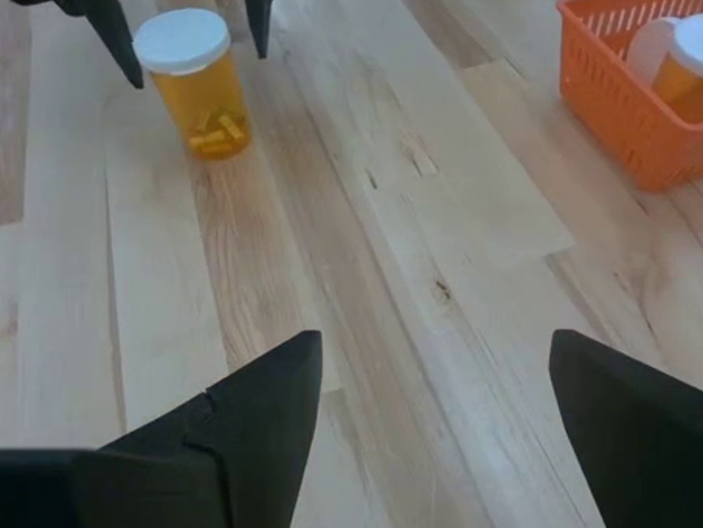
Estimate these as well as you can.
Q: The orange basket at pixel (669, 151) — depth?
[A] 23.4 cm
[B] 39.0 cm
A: [A]
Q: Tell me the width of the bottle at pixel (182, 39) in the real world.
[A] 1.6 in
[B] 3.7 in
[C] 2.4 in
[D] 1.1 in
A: [A]
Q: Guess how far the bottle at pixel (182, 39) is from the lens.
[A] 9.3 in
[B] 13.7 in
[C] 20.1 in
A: [A]
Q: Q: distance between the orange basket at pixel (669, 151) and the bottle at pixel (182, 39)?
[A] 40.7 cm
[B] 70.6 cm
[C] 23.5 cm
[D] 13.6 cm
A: [C]
